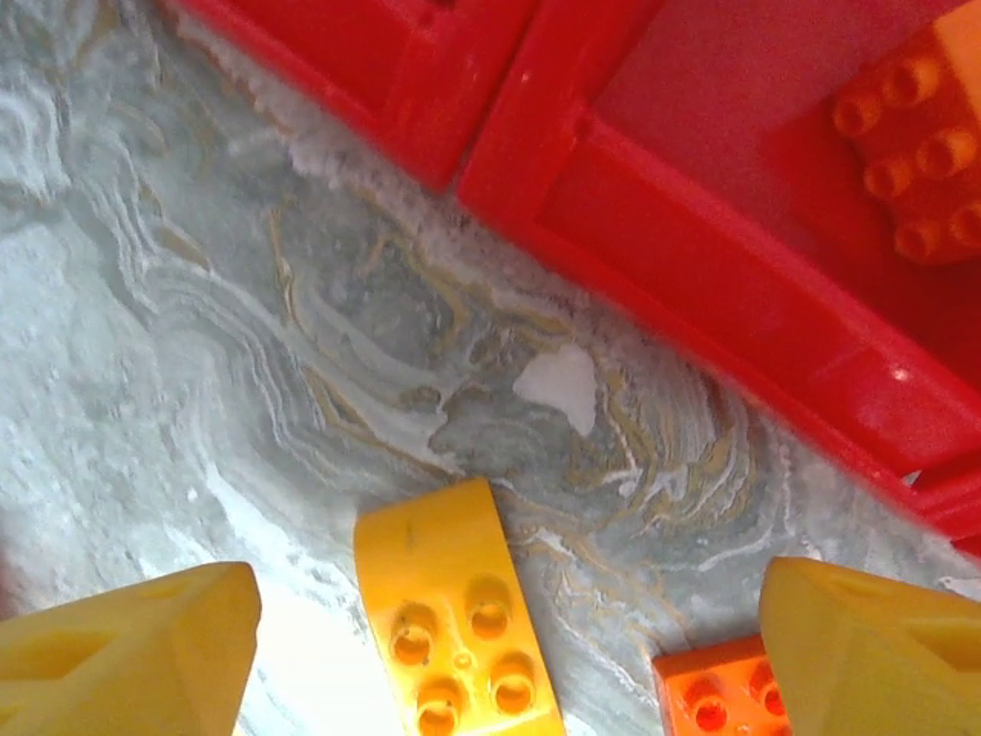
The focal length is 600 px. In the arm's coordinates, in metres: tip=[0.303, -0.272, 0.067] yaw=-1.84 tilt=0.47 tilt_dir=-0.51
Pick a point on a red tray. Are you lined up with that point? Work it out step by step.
Red tray: pixel (730, 233)
Spot straight below the gripper: (487, 539)
Offset right in the image ≈ 0.035 m
Offset up in the image ≈ 0.056 m
Image right, in the arm's axes = (cos(yaw), sin(yaw)) = (cos(-1.84), sin(-1.84)) = (-0.266, -0.964)
Image up, in the arm's axes = (-sin(yaw), cos(yaw)) = (0.964, -0.266)
Move = offset right · image right + offset up · image up = 0.035 · (-0.266, -0.964) + 0.056 · (0.964, -0.266) = (0.045, -0.049) m
Target = tip + move = (0.303, -0.272) + (0.045, -0.049) = (0.348, -0.321) m
Distance to move = √(0.045² + (-0.049)²) = 0.067 m
Lined up (within 0.02 m)? 0.067 ≥ 0.02, so no
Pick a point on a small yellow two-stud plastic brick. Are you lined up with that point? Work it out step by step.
Small yellow two-stud plastic brick: pixel (440, 591)
Spot straight below the gripper: (487, 539)
Offset right in the image ≈ -0.010 m
Offset up in the image ≈ -0.010 m
Image right, in the arm's axes = (cos(yaw), sin(yaw)) = (cos(-1.84), sin(-1.84)) = (-0.266, -0.964)
Image up, in the arm's axes = (-sin(yaw), cos(yaw)) = (0.964, -0.266)
Move = offset right · image right + offset up · image up = -0.010 · (-0.266, -0.964) + (-0.010) · (0.964, -0.266) = (-0.007, 0.012) m
Target = tip + move = (0.303, -0.272) + (-0.007, 0.012) = (0.296, -0.260) m
Distance to move = √((-0.007)² + 0.012²) = 0.014 m
Lined up (within 0.02 m)? 0.014 < 0.02, so yes
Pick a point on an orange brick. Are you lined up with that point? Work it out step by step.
Orange brick: pixel (908, 111)
Spot straight below the gripper: (487, 539)
Offset right in the image ≈ 0.084 m
Offset up in the image ≈ 0.087 m
Image right, in the arm's axes = (cos(yaw), sin(yaw)) = (cos(-1.84), sin(-1.84)) = (-0.266, -0.964)
Image up, in the arm's axes = (-sin(yaw), cos(yaw)) = (0.964, -0.266)
Move = offset right · image right + offset up · image up = 0.084 · (-0.266, -0.964) + 0.087 · (0.964, -0.266) = (0.062, -0.104) m
Target = tip + move = (0.303, -0.272) + (0.062, -0.104) = (0.365, -0.376) m
Distance to move = √(0.062² + (-0.104)²) = 0.121 m
Lined up (within 0.02 m)? 0.121 ≥ 0.02, so no
